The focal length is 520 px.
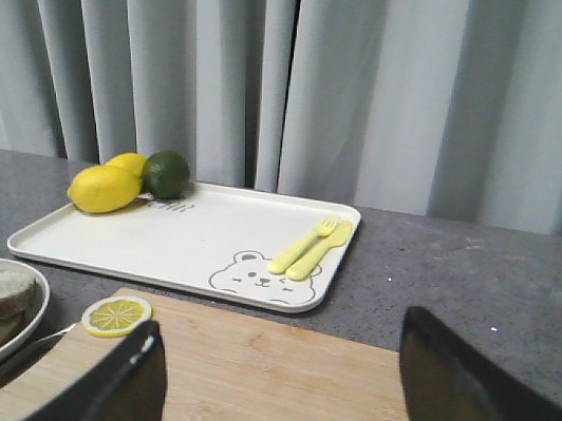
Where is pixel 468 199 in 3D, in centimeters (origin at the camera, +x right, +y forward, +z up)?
(27.2, 76.0, 1.5)

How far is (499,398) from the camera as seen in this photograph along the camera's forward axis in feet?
0.252

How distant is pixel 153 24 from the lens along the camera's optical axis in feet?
2.565

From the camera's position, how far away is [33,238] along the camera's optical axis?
0.626 m

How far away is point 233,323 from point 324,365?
93 millimetres

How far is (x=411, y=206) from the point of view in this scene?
0.764m

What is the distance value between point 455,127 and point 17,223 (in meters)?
0.589

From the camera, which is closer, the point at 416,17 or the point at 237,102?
the point at 416,17

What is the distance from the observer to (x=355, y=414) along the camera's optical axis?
0.370 meters

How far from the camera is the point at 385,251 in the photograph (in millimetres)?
633

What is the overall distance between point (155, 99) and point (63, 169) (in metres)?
0.197

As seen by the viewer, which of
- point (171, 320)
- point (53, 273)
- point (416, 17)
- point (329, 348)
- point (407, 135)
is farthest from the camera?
point (407, 135)

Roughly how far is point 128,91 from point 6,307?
51.7cm

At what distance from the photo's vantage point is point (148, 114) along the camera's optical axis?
2.725ft

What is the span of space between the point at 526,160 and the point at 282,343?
0.456 m

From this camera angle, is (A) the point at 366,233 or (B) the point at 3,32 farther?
(B) the point at 3,32

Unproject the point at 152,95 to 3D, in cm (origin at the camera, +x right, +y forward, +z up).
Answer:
(-20.2, 82.0, 18.1)

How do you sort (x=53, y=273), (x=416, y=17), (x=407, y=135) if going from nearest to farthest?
1. (x=53, y=273)
2. (x=416, y=17)
3. (x=407, y=135)

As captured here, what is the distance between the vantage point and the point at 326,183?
2.656 feet

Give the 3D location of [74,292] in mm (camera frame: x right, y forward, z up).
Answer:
(-210, 531, -84)

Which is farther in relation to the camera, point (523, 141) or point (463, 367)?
point (523, 141)

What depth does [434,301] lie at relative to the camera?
537 millimetres

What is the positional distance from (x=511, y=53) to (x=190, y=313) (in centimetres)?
51.5
